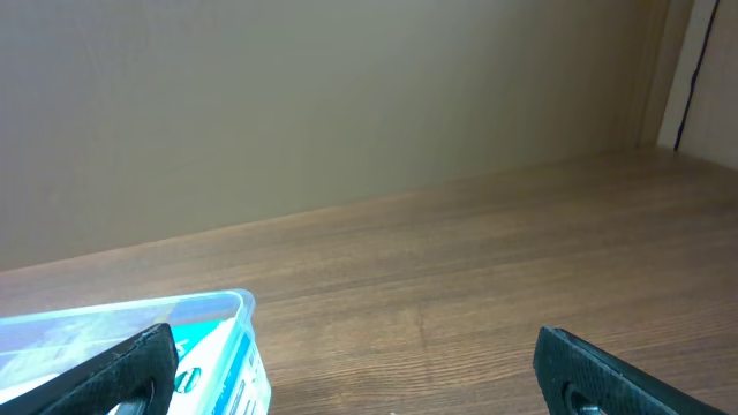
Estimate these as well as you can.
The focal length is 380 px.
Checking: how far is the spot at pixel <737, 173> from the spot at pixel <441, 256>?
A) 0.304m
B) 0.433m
B

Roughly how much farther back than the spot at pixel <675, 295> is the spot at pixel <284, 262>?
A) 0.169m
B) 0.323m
A

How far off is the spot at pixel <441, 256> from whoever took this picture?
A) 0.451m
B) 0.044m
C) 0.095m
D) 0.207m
A

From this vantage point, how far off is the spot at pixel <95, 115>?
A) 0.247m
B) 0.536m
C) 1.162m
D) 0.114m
B

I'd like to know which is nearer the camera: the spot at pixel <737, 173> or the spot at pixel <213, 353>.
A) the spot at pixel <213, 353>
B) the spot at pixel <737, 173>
A

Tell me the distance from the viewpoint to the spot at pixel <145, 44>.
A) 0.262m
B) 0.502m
B

